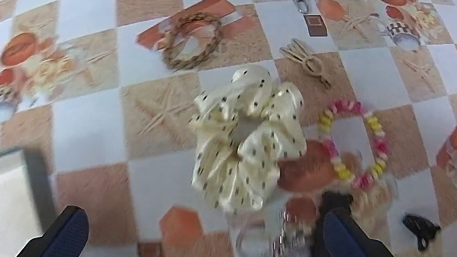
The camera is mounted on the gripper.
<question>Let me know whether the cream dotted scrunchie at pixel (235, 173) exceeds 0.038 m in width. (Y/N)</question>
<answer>Y</answer>
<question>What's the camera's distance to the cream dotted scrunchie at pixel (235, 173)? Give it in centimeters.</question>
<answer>18.9</answer>
